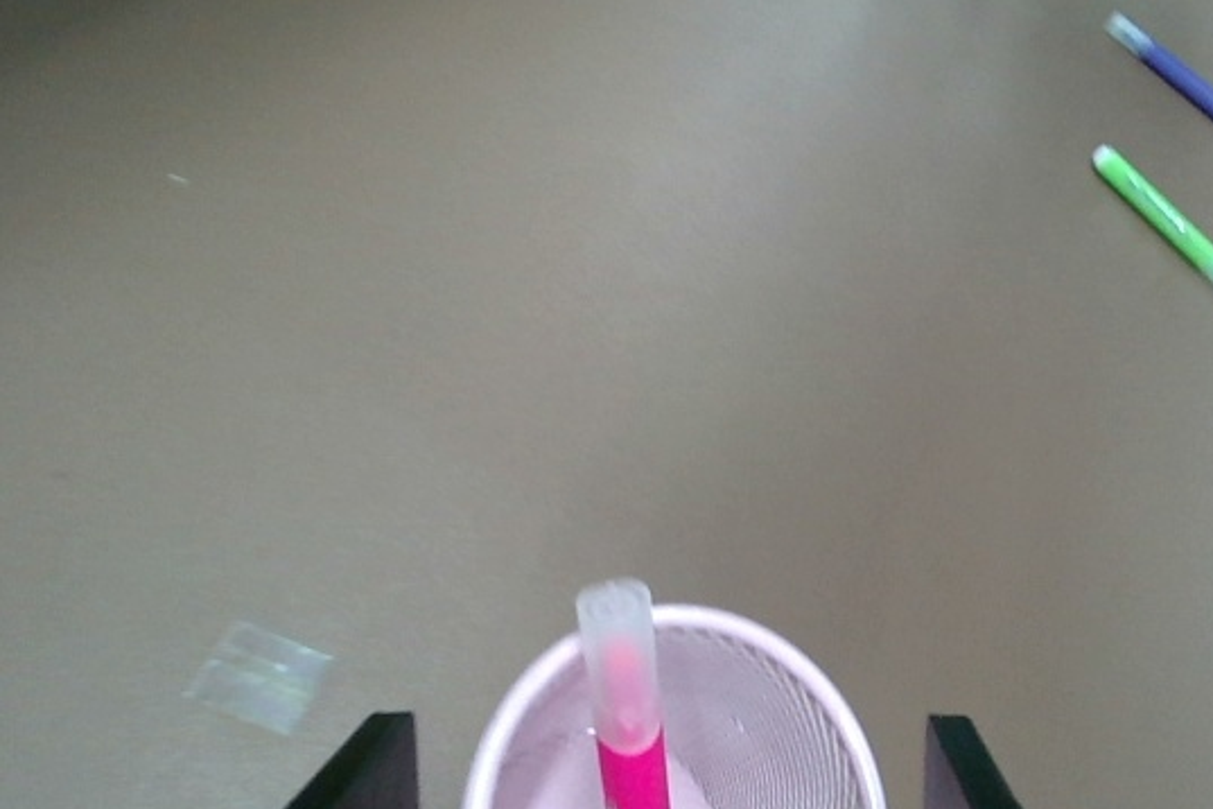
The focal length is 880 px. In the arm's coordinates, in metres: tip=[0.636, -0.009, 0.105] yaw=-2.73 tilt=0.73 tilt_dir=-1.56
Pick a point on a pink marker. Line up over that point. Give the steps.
Pink marker: at (631, 755)
Going straight down, the gripper lands at: (624, 774)
Offset right in the picture ≈ 0.000 m
Offset up in the picture ≈ 0.003 m
Picture right, in the arm's axes = (cos(yaw), sin(yaw)) = (cos(-2.73), sin(-2.73)) = (-0.916, -0.400)
Picture up, in the arm's axes = (-sin(yaw), cos(yaw)) = (0.400, -0.916)
Move = offset right · picture right + offset up · picture up = 0.000 · (-0.916, -0.400) + 0.003 · (0.400, -0.916) = (0.001, -0.003) m
New position = tip + move = (0.636, -0.009) + (0.001, -0.003) = (0.637, -0.012) m
Distance to move = √(0.001² + (-0.003)²) = 0.003 m
Lined up before moving (within 0.02 m)? 0.003 < 0.02, so yes
